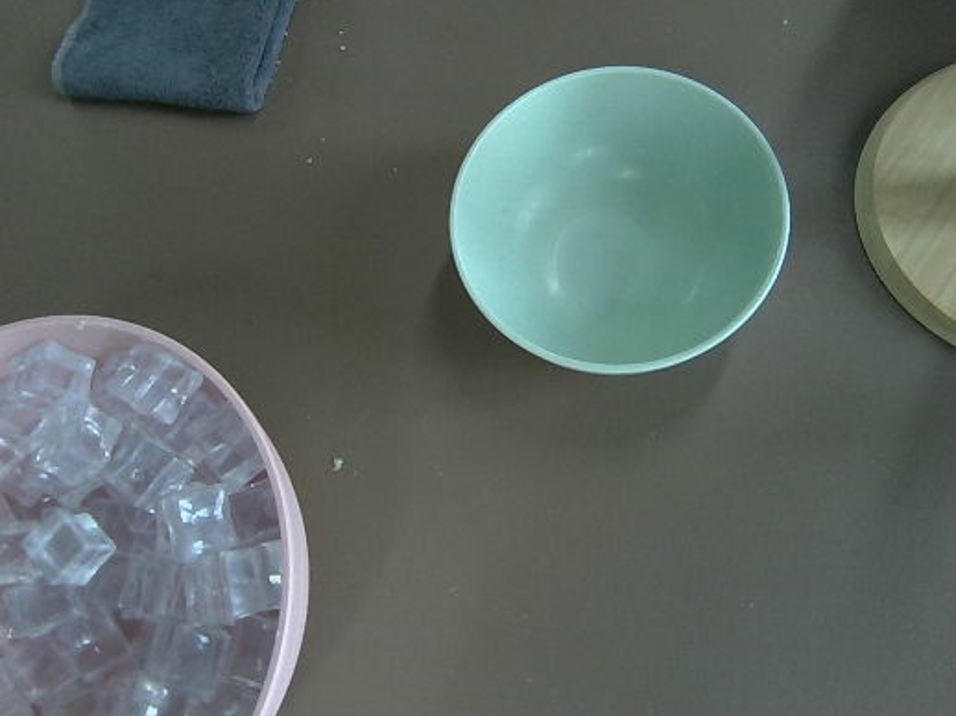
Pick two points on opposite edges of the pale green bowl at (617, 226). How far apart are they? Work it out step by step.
Real size ≈ 13.3 cm
Opposite edges: (451, 219), (787, 219)
Size in the image = 787 − 451 = 336 px
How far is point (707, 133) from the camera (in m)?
0.360
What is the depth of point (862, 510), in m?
0.345
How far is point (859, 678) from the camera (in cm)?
32.5
